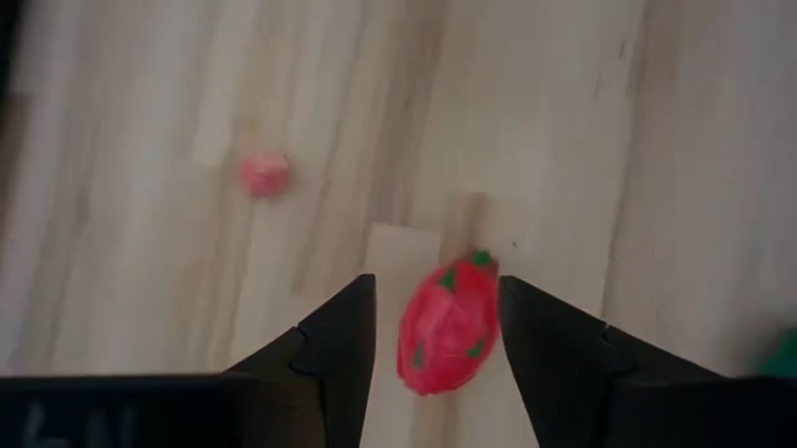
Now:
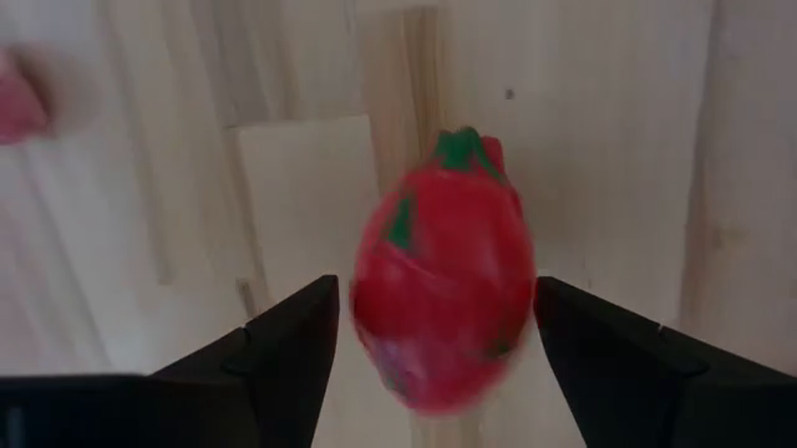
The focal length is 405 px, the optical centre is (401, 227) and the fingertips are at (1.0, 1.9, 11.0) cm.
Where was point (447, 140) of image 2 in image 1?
[476, 253]
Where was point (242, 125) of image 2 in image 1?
[377, 221]
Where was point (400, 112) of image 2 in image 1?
[458, 235]
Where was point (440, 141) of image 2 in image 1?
[473, 251]
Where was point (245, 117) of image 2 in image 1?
[380, 218]
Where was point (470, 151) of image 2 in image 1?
[485, 260]
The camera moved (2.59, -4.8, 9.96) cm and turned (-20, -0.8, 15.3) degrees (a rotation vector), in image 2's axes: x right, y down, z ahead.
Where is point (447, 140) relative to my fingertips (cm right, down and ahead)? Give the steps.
Match in image 1: (476, 253)
Lens distortion: small
Corrected for the turn = (476, 253) rotated by (20, 0.8, -15.3) degrees = (470, 87)
Shift in y = 87 - 140 = -53 px
Pixels from centre = 87 - 227 = -140 px
Depth = (focal length * move down - pixels from centre * move ahead) / shift = (405 * (-4.8) - (-140) * 9.96) / (-53) = (-1944 - (-1394.4)) / (-53) = -549.6 / (-53) = 10.4 cm
Right of the camera = (x - centre x) * depth / focal length = (447 - 401) * 10.4 / 405 = 1.2 cm
Down from the camera = (y - centre y) * depth / focal length = (140 - 227) * 10.4 / 405 = -2.2 cm
From the fingertips = (right, down, depth) - fingertips = (1.2, -2.2, 10.4) - (1.0, 1.9, 11.0) = (0.2, -4.1, -0.6) cm
Would the fingertips close on that exact spot? no
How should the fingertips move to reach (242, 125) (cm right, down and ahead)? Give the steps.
Match in image 1: (377, 221)
Lens distortion: small
Corrected for the turn = (377, 221) rotated by (20, 0.8, -15.3) degrees = (361, 81)
Shift in x = 361 - 242 = 119 px
Pixels from centre = 361 - 401 = -40 px
Depth = (focal length * move right - pixels from centre * move ahead) / shift = (405 * 2.59 - (-40) * 9.96) / 119 = (1048.95 - (-398.4)) / 119 = 1447.35 / 119 = 12.2 cm
Right of the camera = (x - centre x) * depth / focal length = (242 - 401) * 12.2 / 405 = -4.8 cm
Down from the camera = (y - centre y) * depth / focal length = (125 - 227) * 12.2 / 405 = -3.1 cm
From the fingertips = (right, down, depth) - fingertips = (-4.8, -3.1, 12.2) - (1.0, 1.9, 11.0) = (-5.8, -5.0, 1.2) cm
Would the fingertips close on that exact spot? no
